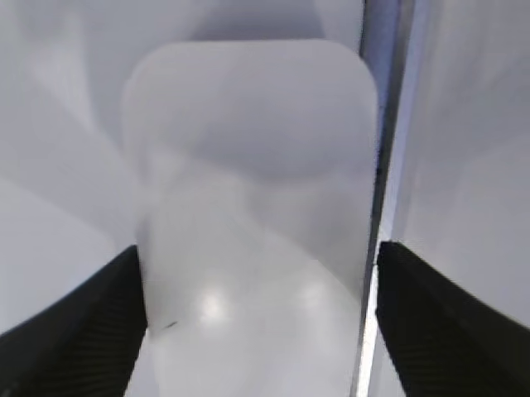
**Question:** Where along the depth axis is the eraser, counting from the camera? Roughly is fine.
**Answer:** approximately 0.11 m

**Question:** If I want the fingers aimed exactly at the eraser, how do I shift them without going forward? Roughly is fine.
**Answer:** 0.00 m left, then 0.02 m up

